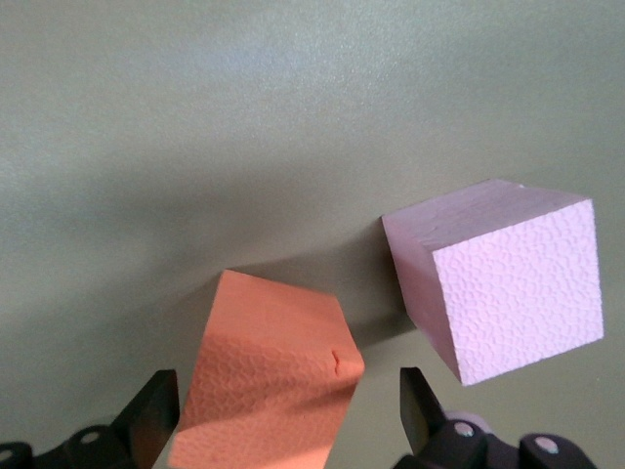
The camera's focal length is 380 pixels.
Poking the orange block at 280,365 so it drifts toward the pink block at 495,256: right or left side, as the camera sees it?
left
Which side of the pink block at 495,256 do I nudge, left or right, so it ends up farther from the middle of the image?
left
